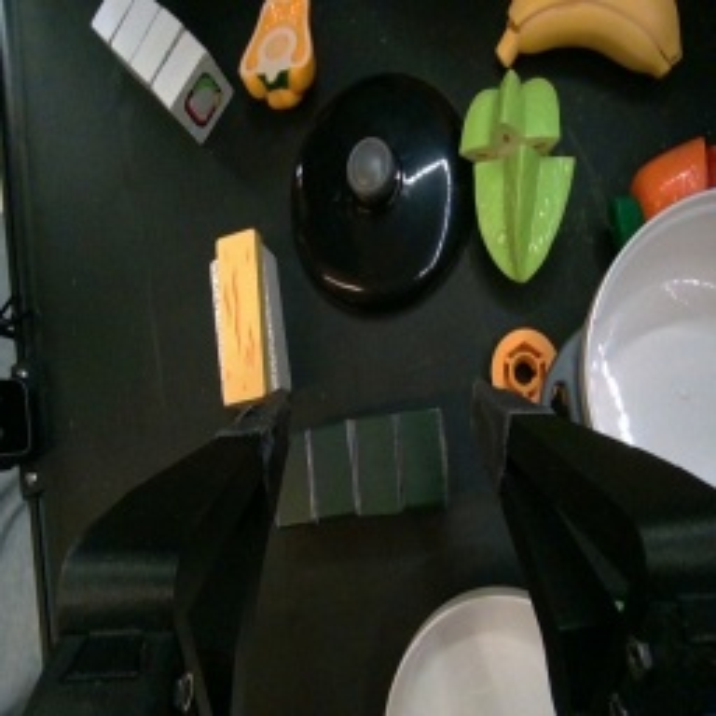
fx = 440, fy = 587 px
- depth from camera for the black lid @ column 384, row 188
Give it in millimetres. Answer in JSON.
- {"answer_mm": 253}
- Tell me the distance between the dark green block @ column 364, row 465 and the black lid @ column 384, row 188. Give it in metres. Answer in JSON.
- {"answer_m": 0.118}
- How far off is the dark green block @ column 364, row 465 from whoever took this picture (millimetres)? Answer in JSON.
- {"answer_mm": 226}
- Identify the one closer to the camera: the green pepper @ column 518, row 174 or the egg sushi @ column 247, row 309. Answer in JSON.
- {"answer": "green pepper"}
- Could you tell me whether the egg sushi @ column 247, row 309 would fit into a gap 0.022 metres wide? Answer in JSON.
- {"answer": false}
